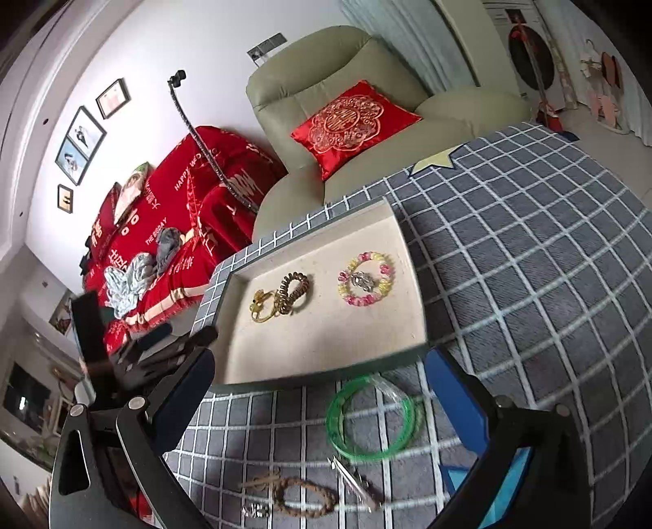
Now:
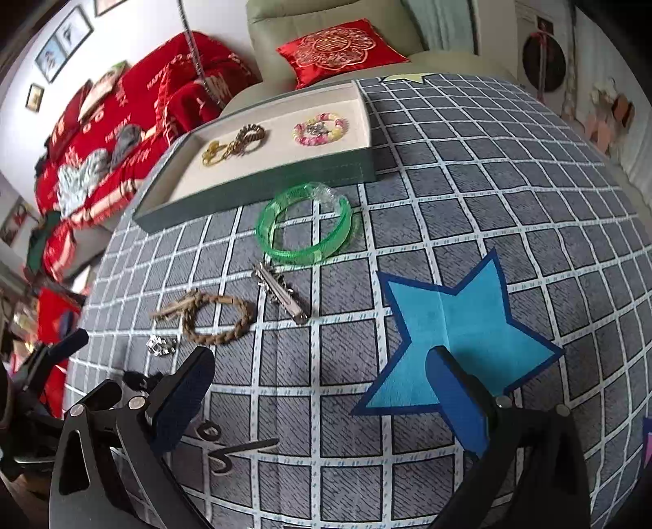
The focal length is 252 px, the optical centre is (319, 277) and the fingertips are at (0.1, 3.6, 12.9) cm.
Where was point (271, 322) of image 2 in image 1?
[351, 505]
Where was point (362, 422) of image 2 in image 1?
out of view
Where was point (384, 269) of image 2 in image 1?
[445, 462]
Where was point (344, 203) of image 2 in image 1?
[407, 402]
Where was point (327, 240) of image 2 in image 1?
[394, 446]
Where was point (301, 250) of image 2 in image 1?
[372, 451]
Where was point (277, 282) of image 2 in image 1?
[353, 477]
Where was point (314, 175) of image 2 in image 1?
[374, 367]
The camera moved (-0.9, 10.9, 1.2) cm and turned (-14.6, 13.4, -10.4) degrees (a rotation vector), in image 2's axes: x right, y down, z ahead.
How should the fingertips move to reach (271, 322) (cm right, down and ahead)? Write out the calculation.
Same point in image 1: (351, 505)
Lens distortion: too large to triangulate
Estimated depth ~ 16.1 cm
Right of the camera = (x - centre x) * depth / focal length = (271 - 319) * 16.1 / 252 = -3.1 cm
Down from the camera = (y - centre y) * depth / focal length = (322 - 277) * 16.1 / 252 = 2.9 cm
From the fingertips = (right, down, depth) - fingertips = (-3.1, 2.9, 16.1) - (0.1, 3.6, 12.9) = (-3.2, -0.7, 3.2) cm
Between the fingers? no
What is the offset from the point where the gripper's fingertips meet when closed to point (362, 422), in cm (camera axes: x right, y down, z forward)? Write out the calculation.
Same point in image 1: out of view, so can't triangulate
Estimated depth ~ 11.7 cm
Right of the camera ~ 2.3 cm
Down from the camera ~ 7.7 cm
From the fingertips = (right, down, depth) - fingertips = (2.3, 7.7, 11.7) - (0.1, 3.6, 12.9) = (2.2, 4.1, -1.2) cm
Between the fingers? no
